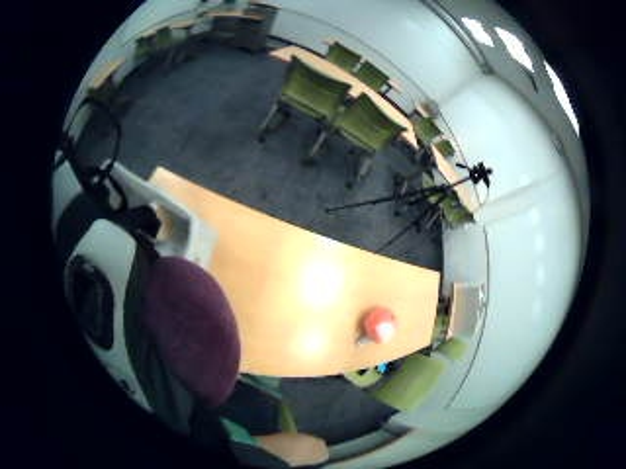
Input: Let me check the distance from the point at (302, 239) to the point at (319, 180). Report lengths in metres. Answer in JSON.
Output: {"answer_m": 1.129}
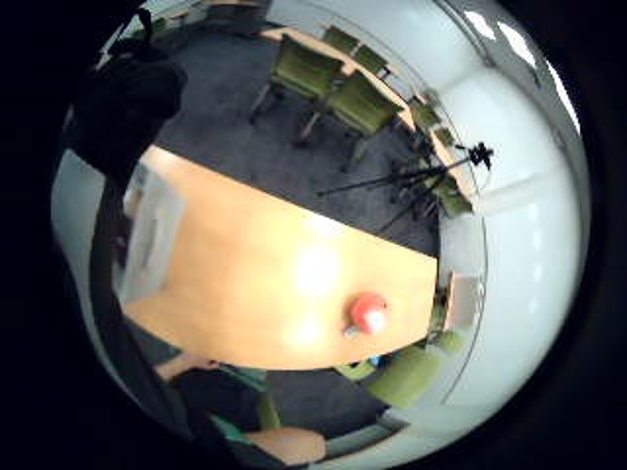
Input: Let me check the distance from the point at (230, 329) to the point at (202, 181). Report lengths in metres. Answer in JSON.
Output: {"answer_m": 0.377}
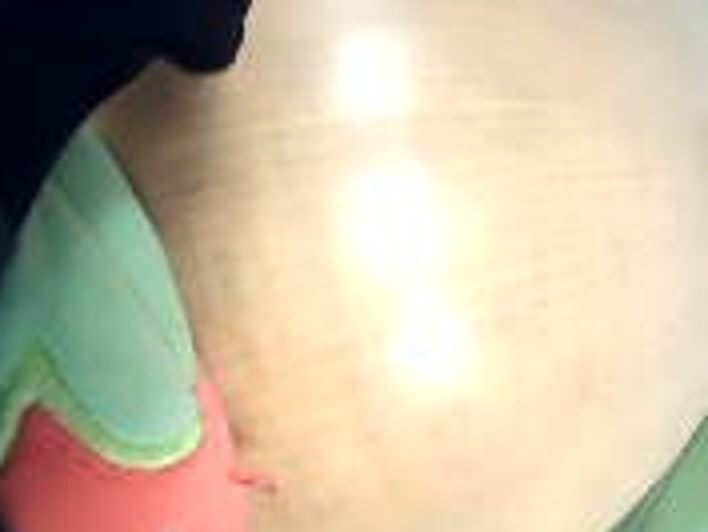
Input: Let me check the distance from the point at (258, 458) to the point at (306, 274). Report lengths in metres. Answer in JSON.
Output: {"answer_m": 0.038}
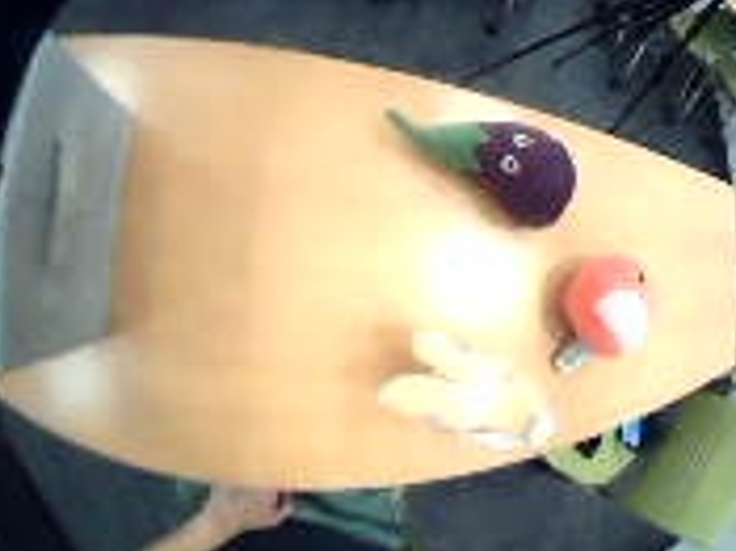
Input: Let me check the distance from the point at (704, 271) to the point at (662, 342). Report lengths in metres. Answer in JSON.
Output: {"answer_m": 0.213}
